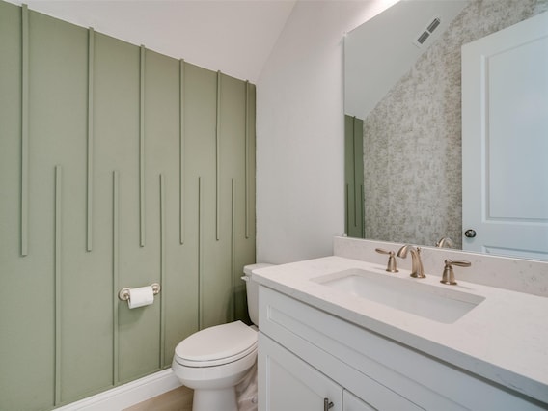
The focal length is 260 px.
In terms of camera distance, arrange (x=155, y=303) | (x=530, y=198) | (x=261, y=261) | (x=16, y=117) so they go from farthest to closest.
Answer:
1. (x=261, y=261)
2. (x=155, y=303)
3. (x=16, y=117)
4. (x=530, y=198)

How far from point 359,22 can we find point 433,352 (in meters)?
1.49

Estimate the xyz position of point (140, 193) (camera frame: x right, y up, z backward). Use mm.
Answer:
(-805, 72, -1509)

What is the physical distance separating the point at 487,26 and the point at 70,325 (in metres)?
2.23

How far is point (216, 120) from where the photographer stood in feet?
6.02

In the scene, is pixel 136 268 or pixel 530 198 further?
pixel 136 268

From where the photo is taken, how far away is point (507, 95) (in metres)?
0.87

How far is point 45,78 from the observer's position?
4.10ft

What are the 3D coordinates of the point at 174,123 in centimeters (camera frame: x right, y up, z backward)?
(-65, 53, -165)

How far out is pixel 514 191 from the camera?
2.86 feet

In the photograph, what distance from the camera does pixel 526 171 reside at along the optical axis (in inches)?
33.3

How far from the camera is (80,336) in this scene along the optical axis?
132cm

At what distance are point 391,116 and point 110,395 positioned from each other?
6.75 feet

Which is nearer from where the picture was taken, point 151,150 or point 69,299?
point 69,299

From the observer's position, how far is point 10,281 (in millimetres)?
1156

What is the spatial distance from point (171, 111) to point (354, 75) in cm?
112

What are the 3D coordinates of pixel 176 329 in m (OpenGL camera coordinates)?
(-0.64, -0.80, -1.64)

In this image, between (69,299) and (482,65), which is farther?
(69,299)

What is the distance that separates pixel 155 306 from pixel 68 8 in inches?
66.5

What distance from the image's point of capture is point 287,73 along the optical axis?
174cm

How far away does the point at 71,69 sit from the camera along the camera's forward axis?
1320mm

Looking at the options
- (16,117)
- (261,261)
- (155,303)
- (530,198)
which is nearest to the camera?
(530,198)

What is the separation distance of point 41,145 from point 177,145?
0.68 meters
